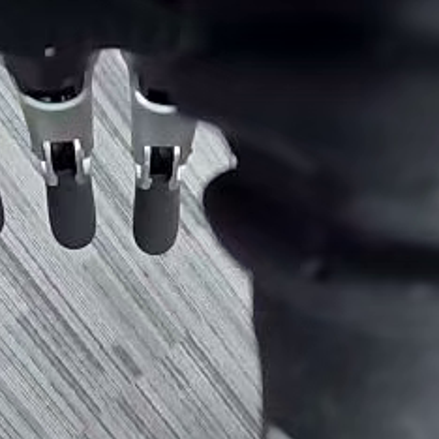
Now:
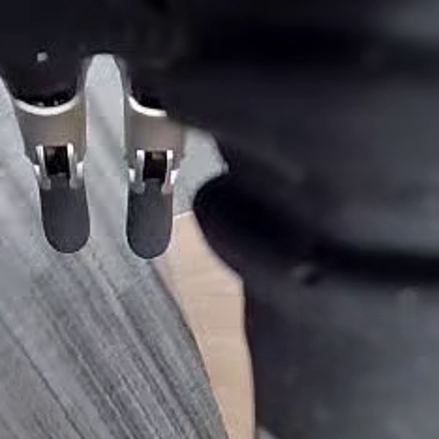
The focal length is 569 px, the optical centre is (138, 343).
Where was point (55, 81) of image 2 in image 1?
on the gripper
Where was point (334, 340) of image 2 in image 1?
on the gripper
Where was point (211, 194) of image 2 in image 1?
on the gripper
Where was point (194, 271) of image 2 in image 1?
hidden
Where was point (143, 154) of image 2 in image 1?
on the gripper
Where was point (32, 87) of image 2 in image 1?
on the gripper
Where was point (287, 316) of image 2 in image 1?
on the gripper
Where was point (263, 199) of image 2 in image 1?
on the gripper
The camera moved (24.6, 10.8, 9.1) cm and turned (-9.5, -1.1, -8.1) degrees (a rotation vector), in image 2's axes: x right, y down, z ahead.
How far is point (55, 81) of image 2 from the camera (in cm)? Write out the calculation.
Same point in image 1: it moves with the camera, so can't triangulate
Depth by eye: about 11.2 cm
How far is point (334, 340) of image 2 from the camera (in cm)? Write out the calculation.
Same point in image 1: it moves with the camera, so can't triangulate
Depth by eye: about 4.9 cm
